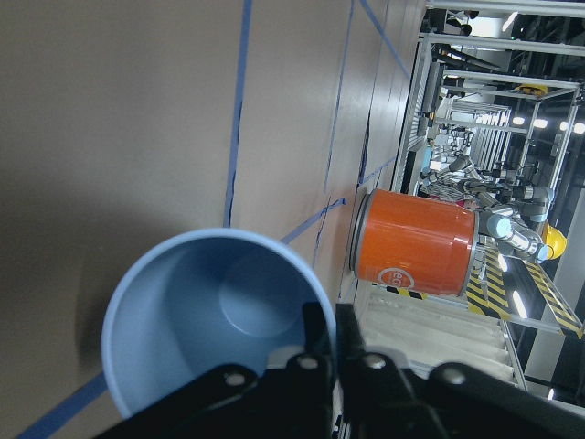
Measured from the camera, pixel [292, 133] is 33.9 cm away.
Pixel [297, 305] appears at a camera distance of 21.5 cm.
The scene depth at pixel [353, 198] is 69.7 cm.
The real-world distance between pixel [234, 105] and pixel [90, 146] is approximately 10.5 cm.
Checking pixel [90, 146] against pixel [234, 105], the farther from the camera turns out to be pixel [234, 105].
The vector from pixel [353, 198] to pixel [297, 305] has a length of 49.5 cm.
Pixel [138, 283] and pixel [308, 166] differ in depth, and the closer of them is pixel [138, 283].
The Euclidean distance from pixel [292, 133] to pixel [138, 283] measures 21.6 cm.
